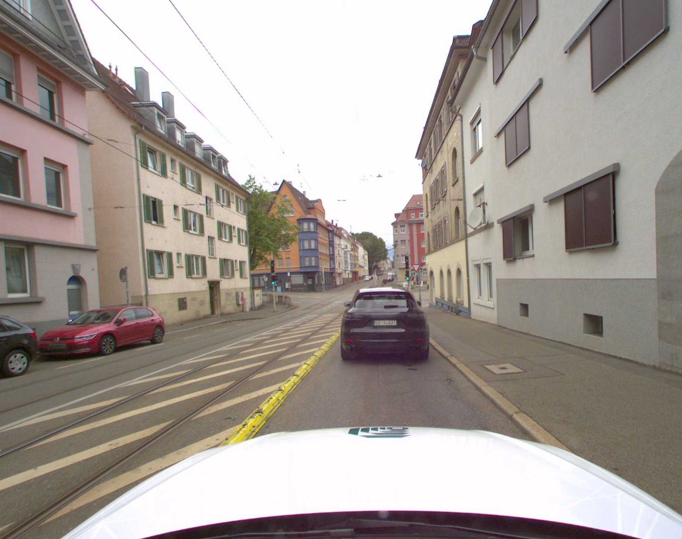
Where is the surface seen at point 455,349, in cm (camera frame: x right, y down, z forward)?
(287, 196, 883)

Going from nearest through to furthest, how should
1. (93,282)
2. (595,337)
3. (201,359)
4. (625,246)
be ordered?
1. (625,246)
2. (595,337)
3. (201,359)
4. (93,282)

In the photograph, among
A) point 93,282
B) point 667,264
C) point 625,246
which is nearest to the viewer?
point 667,264

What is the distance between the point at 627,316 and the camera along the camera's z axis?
5816mm

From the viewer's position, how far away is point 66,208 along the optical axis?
1597 centimetres

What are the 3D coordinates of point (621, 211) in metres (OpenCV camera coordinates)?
(4.83, -0.99, 5.95)

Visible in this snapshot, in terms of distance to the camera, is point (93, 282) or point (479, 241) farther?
point (93, 282)

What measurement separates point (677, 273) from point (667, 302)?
0.47 meters

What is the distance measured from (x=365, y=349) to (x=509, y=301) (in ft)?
20.8

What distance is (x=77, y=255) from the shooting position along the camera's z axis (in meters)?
16.1

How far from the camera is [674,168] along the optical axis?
483cm

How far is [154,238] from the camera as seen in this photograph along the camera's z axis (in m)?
21.4

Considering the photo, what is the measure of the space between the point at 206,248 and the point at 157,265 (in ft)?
18.0

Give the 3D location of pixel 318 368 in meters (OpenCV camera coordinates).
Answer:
(-0.41, 1.97, 7.37)

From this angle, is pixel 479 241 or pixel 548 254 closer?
pixel 548 254

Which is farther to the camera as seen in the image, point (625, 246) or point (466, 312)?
point (466, 312)

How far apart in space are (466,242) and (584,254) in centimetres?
1000

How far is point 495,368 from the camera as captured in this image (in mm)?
6226

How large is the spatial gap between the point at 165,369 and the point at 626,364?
8.83m

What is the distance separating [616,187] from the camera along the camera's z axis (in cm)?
608

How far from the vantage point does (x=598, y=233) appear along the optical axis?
646 centimetres

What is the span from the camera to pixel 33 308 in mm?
13890

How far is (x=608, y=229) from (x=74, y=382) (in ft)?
35.5
